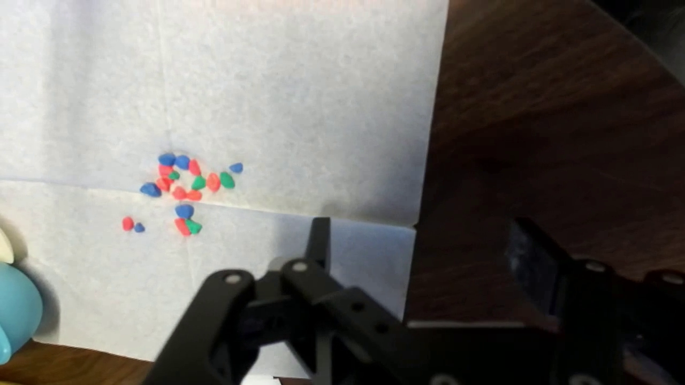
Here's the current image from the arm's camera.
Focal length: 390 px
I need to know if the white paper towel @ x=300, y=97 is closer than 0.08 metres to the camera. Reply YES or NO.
NO
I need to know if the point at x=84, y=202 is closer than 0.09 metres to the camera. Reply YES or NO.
NO
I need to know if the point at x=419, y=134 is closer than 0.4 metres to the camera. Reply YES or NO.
YES
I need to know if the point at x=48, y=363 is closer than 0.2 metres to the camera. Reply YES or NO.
NO
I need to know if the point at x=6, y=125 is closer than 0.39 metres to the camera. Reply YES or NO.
YES
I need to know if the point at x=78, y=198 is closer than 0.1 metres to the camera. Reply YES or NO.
NO
